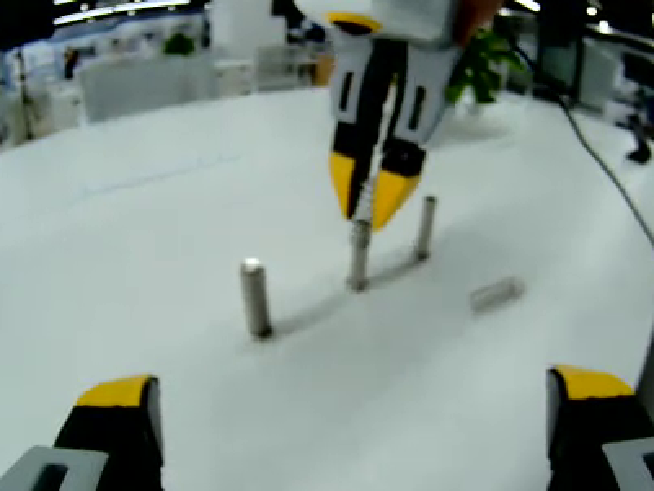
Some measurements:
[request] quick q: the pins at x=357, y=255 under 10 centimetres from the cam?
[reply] No.
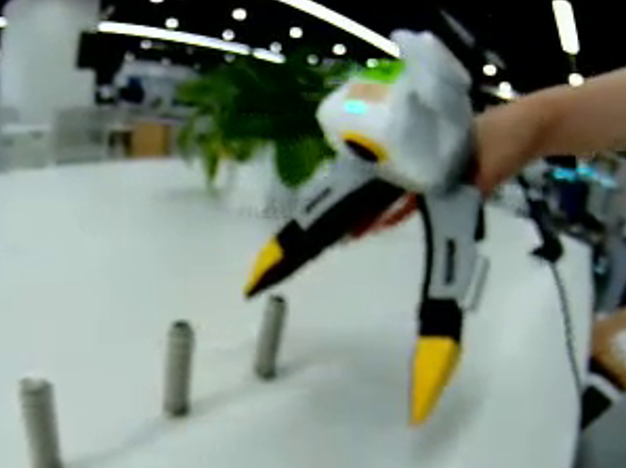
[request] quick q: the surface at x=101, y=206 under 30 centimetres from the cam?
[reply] No.
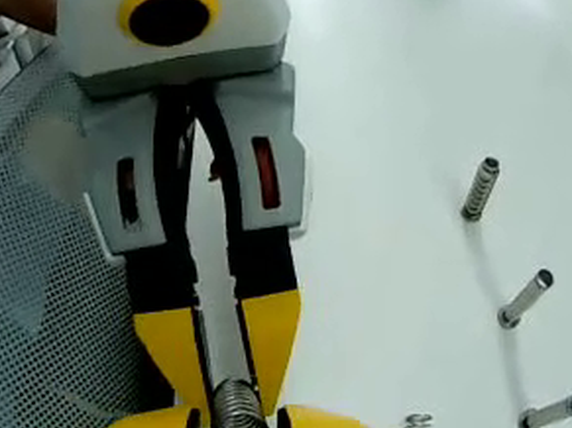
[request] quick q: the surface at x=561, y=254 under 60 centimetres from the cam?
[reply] Yes.
